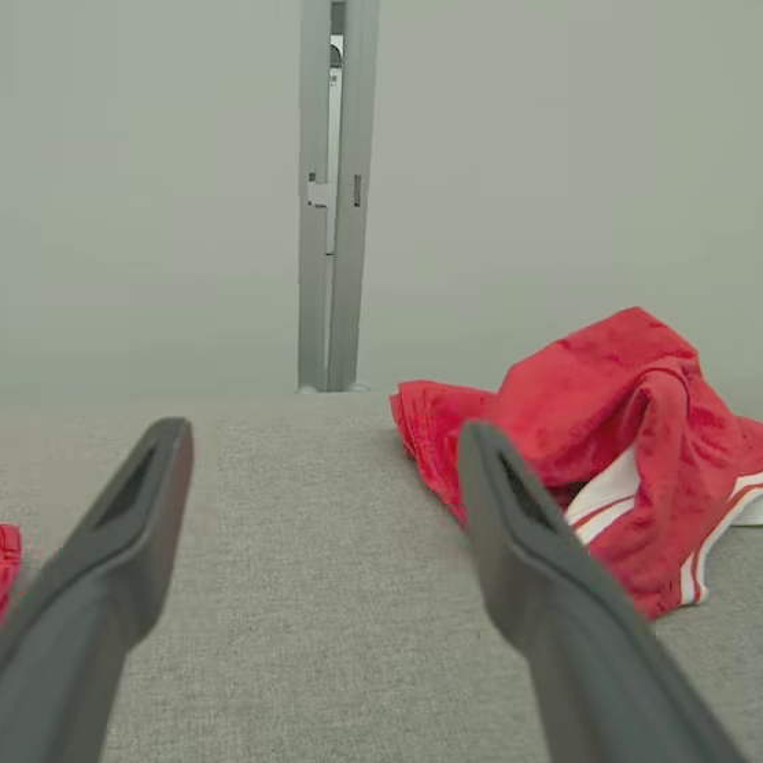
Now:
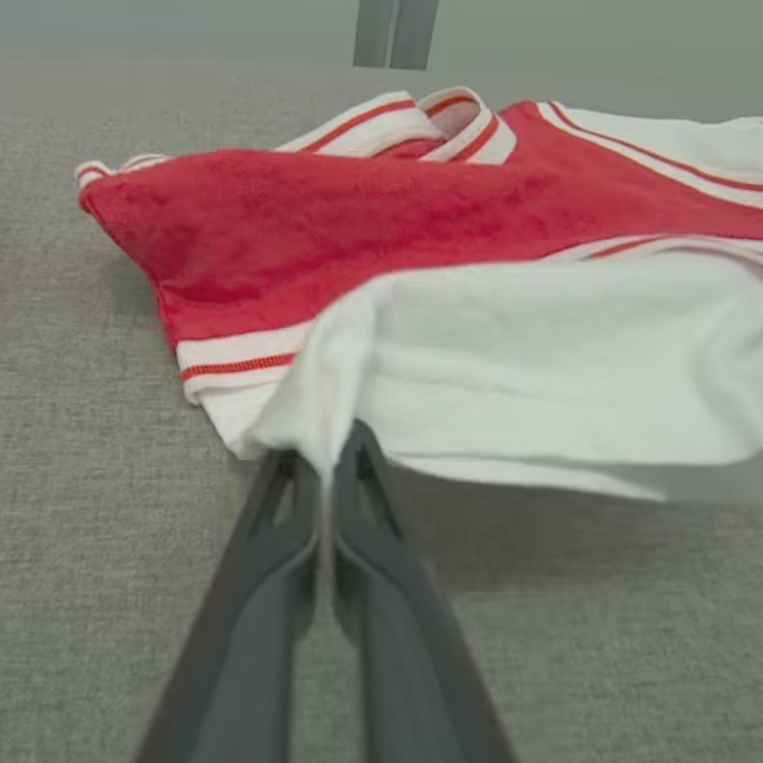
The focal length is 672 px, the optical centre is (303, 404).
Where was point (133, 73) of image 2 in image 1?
[126, 428]
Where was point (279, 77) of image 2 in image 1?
[231, 421]
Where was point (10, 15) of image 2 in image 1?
[20, 359]
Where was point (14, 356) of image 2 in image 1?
hidden
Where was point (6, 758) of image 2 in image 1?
out of view
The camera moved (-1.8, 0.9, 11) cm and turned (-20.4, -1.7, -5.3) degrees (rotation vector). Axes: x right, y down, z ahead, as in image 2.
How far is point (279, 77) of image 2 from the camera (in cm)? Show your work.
Match in image 1: (231, 421)
Lens distortion: small
Corrected for the turn = (231, 421) rotated by (20.4, 1.7, 5.3) degrees = (258, 168)
Disparity in y = 168 - 77 = 91 px
Pixels from centre = 168 - 404 = -236 px
Depth = (focal length · move down - pixels from centre · move ahead) / disparity = (672 · 0.9 - (-236) · 11) / 91 = (604.8 - (-2596)) / 91 = 3200.8 / 91 = 35.2 cm
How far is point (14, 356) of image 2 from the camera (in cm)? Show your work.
Match in image 1: hidden, so can't triangulate
Estimated depth ≈ 18.8 cm
